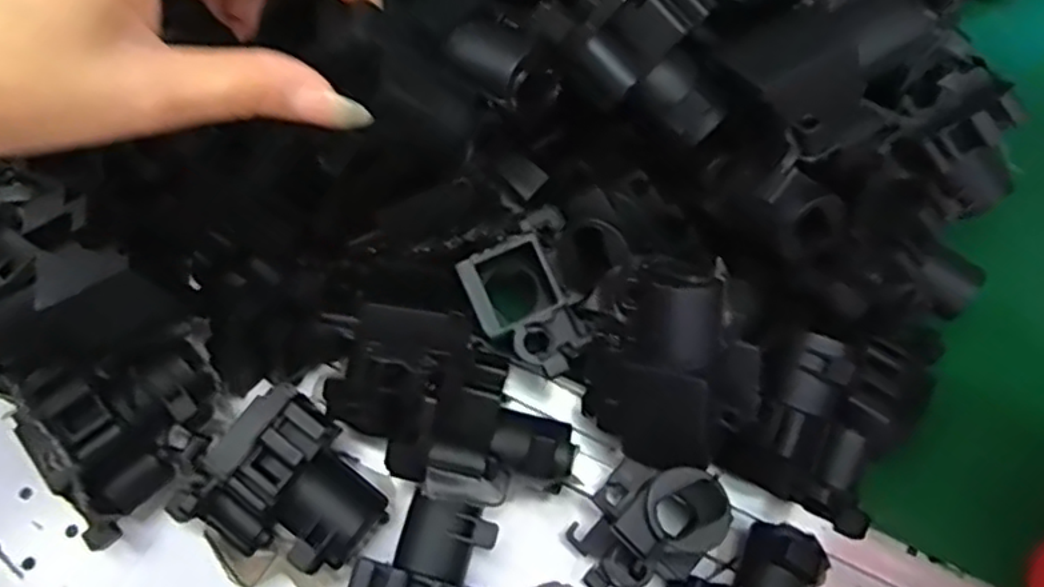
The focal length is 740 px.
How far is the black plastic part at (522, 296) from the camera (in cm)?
29.8
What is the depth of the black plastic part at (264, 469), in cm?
29.0
